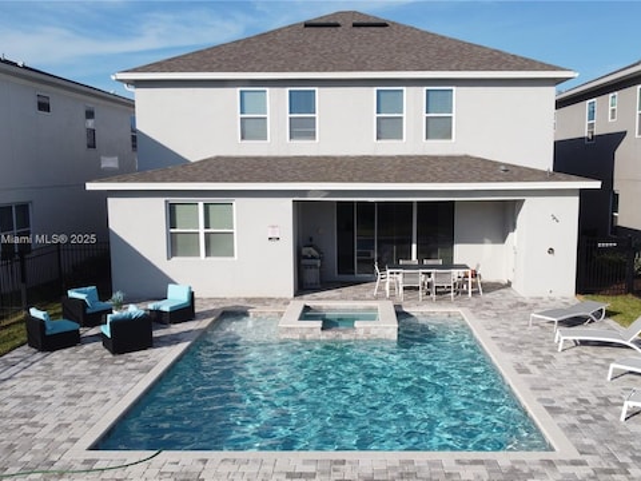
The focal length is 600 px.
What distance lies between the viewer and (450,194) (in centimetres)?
1664

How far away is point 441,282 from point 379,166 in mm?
3988

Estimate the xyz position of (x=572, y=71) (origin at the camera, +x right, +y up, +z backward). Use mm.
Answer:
(7736, 5193, -17983)

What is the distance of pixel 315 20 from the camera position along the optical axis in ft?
72.8

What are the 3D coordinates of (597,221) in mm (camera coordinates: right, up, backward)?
(11875, 830, -25020)

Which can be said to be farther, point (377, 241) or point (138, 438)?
point (377, 241)

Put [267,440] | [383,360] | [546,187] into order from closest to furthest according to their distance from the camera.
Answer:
[267,440], [383,360], [546,187]

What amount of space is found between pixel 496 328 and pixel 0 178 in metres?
15.1

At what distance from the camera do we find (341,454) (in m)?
7.75

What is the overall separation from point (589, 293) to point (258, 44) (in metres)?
13.5

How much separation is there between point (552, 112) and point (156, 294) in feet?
44.0

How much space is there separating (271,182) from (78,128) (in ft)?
36.5

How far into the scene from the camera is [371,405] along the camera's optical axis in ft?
33.1

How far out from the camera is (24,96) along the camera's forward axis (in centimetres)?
2018

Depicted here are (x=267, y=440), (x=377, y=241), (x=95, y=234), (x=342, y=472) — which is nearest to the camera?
(x=342, y=472)

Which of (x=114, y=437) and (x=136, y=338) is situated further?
(x=136, y=338)

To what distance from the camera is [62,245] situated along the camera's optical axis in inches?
864

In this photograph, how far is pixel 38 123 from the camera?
20.9 m

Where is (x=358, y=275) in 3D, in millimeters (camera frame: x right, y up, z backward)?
(1283, -1186, -19991)

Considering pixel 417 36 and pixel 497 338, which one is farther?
pixel 417 36

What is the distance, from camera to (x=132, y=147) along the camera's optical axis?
98.3 feet

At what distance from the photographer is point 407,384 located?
36.2 feet

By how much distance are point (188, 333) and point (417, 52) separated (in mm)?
11960
